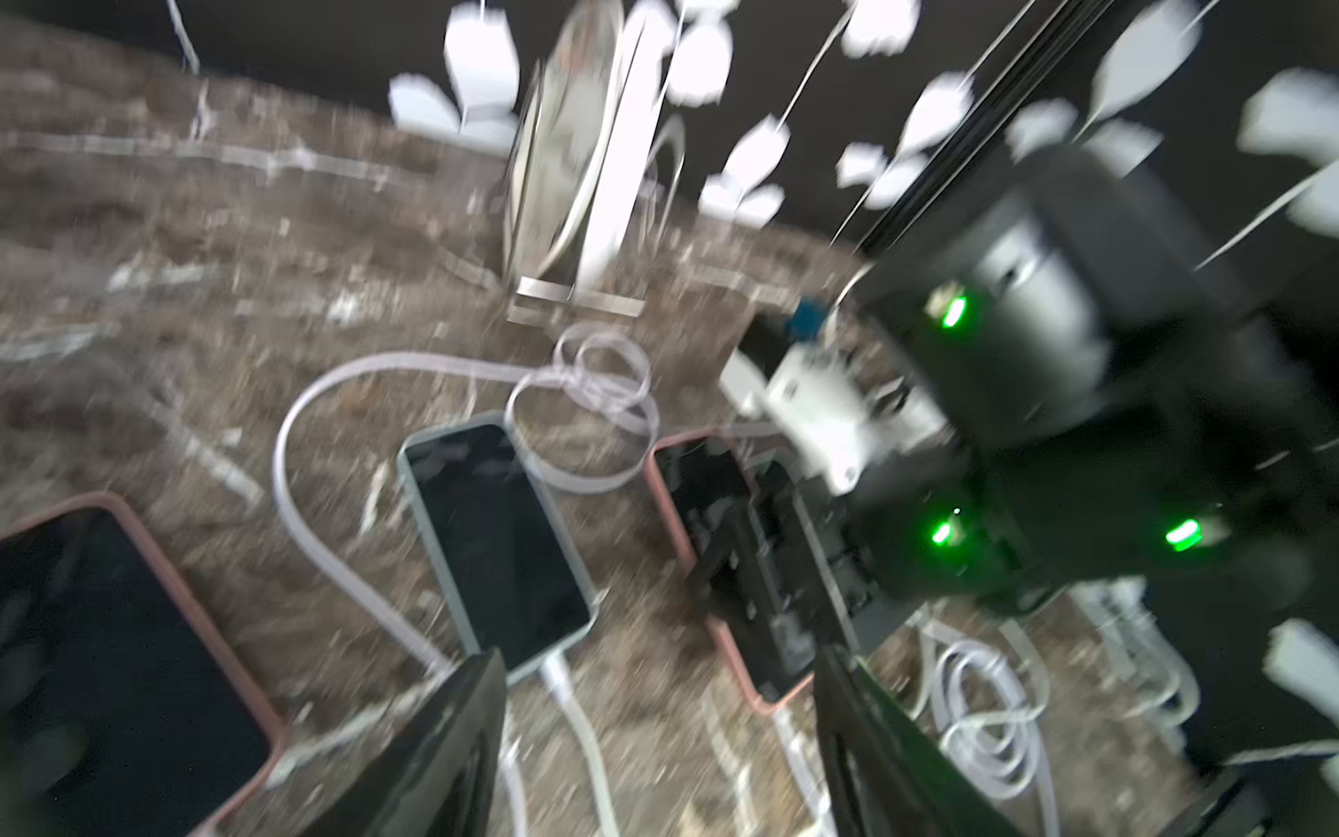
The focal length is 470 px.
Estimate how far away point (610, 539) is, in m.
0.33
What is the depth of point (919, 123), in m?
0.65
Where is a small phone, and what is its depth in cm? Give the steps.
Location: (509, 568)
Opposite edges: (454, 426), (543, 657)
Size in the image = √((543 − 454)² + (657 − 426)²) = 248 px
Physical size ≈ 14.8 cm
Distance = focal length × physical size ÷ size in the image = 470 × 14.8 ÷ 248 = 28.0 cm
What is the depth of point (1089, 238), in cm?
10.8
